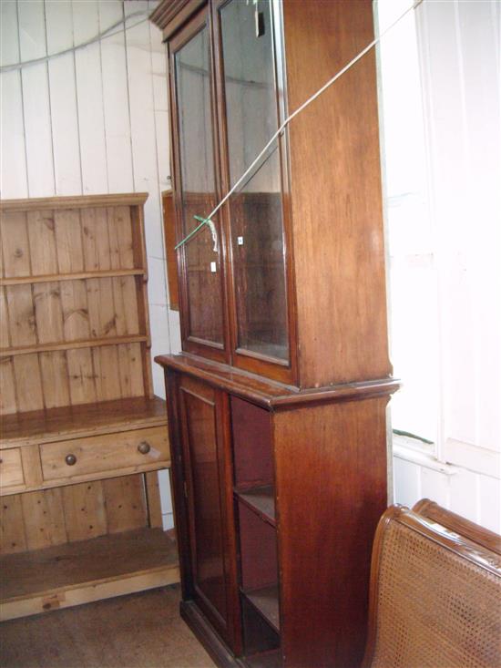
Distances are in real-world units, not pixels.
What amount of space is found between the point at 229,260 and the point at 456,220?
26.2 inches

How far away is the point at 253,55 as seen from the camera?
1.73 m

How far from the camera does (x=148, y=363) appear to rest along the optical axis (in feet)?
9.84

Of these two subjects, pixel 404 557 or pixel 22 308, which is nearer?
pixel 404 557

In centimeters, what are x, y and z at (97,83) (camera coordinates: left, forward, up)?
(64, 286, 105)

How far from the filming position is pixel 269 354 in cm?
175

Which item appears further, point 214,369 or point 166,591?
point 166,591

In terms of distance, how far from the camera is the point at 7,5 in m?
2.73

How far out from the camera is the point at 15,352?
276 cm

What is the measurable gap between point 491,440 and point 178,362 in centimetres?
106

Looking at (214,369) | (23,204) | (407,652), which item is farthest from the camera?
(23,204)

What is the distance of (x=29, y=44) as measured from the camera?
9.07 ft

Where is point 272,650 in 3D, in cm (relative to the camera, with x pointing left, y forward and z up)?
(-7, 206, -95)

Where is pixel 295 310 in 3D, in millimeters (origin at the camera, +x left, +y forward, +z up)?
(-104, 1588, 55)

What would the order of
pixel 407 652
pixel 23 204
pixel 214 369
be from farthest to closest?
pixel 23 204
pixel 214 369
pixel 407 652

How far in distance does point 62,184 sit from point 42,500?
1.33m

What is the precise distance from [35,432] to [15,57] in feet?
4.90

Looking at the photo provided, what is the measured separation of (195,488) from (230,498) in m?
0.36

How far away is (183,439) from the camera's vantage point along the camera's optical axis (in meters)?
2.35

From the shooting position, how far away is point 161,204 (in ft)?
9.84

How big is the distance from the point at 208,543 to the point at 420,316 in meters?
1.03

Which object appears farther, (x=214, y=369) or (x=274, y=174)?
(x=214, y=369)

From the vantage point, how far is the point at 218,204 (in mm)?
1986
